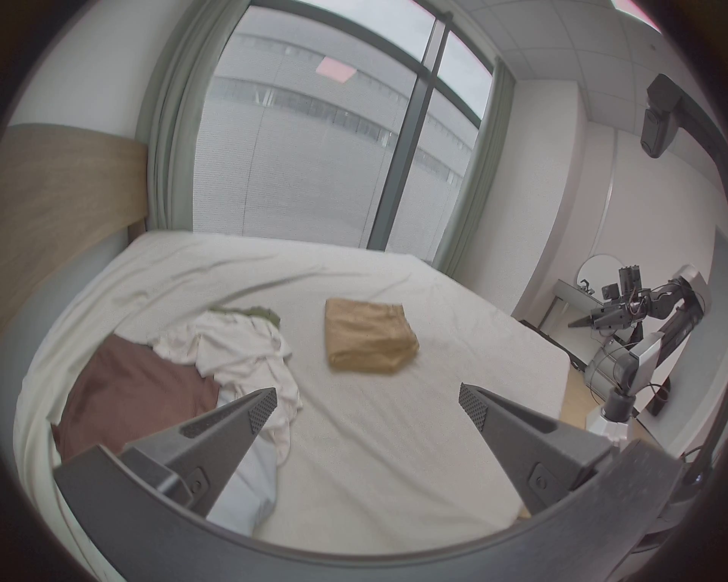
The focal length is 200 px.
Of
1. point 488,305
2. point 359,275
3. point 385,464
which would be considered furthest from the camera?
point 488,305

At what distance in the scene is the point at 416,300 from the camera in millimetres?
842

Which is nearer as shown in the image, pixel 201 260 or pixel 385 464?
pixel 385 464

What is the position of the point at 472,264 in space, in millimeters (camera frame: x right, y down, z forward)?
(1175, -293, 1955)

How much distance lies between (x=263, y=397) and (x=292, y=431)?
0.830 ft

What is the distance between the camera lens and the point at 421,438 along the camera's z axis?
0.294 metres

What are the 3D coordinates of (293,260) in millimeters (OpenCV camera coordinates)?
(-324, -146, 873)

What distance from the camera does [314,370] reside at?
379mm

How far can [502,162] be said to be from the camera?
5.163 ft

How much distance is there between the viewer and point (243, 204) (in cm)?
101.9

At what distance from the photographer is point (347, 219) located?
145.2cm

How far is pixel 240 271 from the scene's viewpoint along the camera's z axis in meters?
0.629

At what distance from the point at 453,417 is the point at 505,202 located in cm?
215.0

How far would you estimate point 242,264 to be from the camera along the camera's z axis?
2.244ft

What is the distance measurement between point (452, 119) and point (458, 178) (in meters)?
0.565

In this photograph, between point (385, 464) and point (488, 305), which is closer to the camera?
point (385, 464)

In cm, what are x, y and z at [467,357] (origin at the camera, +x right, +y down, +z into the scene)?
(31.9, 20.2, 54.8)

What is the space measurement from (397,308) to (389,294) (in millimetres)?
251

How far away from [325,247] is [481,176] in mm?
1710

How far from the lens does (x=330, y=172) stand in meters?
1.214

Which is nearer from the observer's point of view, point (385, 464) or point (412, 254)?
point (385, 464)

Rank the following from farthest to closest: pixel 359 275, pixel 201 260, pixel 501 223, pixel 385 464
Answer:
pixel 501 223
pixel 359 275
pixel 201 260
pixel 385 464

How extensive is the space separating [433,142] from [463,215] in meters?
0.740
